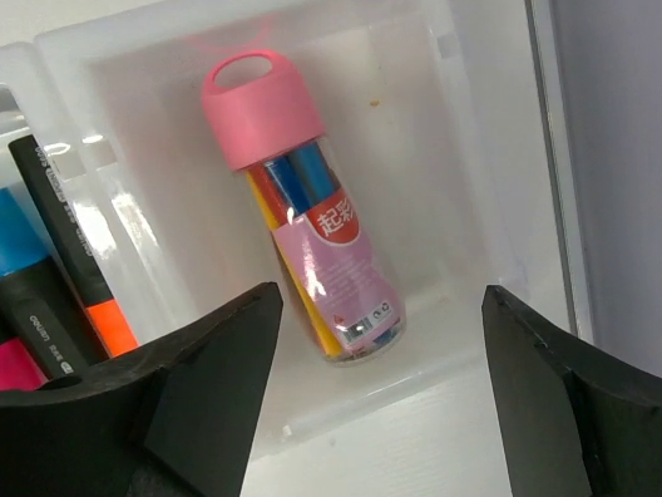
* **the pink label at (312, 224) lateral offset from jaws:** left 27mm
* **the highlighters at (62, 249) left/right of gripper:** left
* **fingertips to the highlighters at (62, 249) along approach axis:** 42mm
